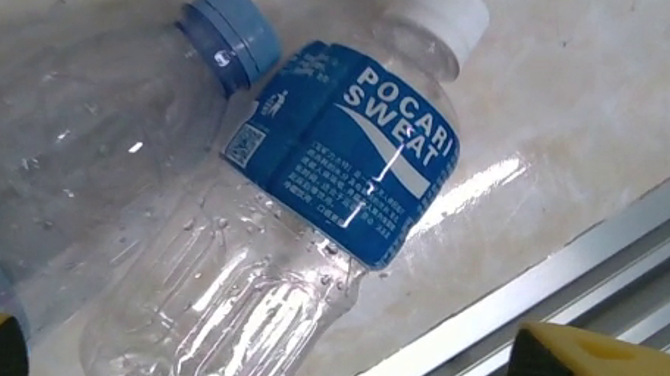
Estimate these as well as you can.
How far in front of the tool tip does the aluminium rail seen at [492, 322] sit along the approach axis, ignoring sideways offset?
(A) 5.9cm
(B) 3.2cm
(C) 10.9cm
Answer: (C) 10.9cm
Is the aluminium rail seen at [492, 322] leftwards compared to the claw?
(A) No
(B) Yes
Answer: (A) No
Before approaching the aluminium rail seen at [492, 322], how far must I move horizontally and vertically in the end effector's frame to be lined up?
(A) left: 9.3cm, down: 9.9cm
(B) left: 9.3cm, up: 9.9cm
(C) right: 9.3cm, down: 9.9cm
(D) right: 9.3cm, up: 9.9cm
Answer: (C) right: 9.3cm, down: 9.9cm
